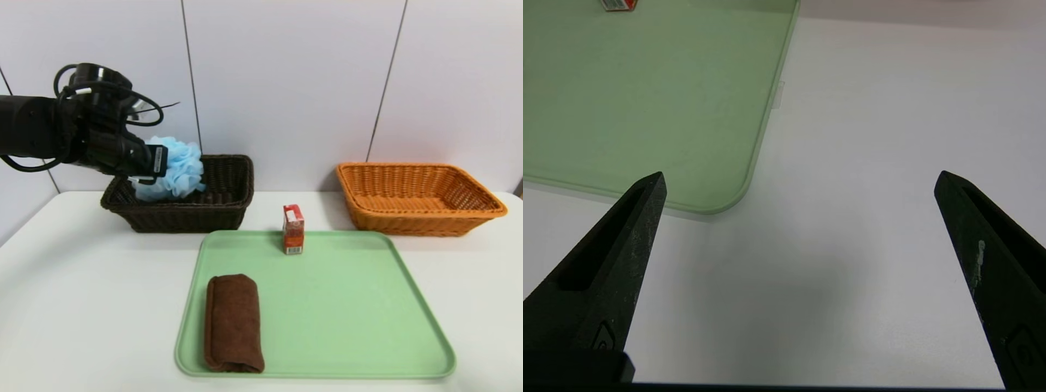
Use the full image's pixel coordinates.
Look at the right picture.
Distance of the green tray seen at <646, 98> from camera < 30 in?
Yes
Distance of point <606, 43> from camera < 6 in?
No
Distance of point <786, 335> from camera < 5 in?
No
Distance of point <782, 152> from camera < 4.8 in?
No
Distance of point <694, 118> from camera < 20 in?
Yes
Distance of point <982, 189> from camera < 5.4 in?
No
